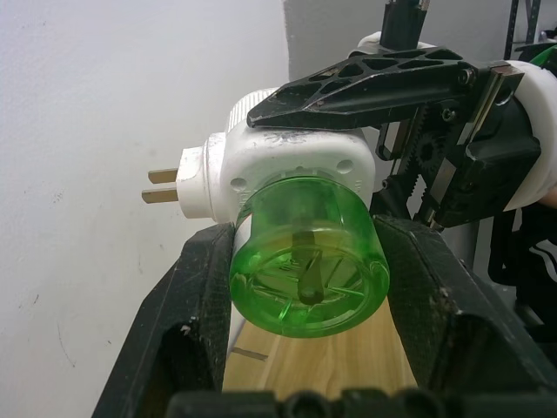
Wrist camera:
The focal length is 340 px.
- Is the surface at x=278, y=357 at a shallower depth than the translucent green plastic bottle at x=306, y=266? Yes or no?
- no
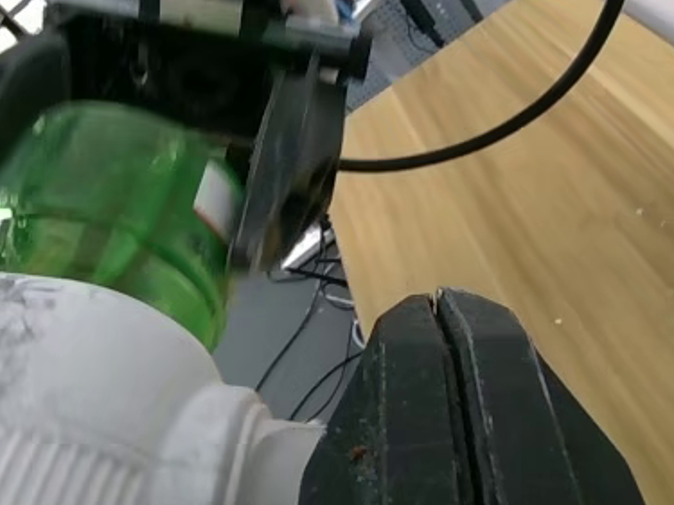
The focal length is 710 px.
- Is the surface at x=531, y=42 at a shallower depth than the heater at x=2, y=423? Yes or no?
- no
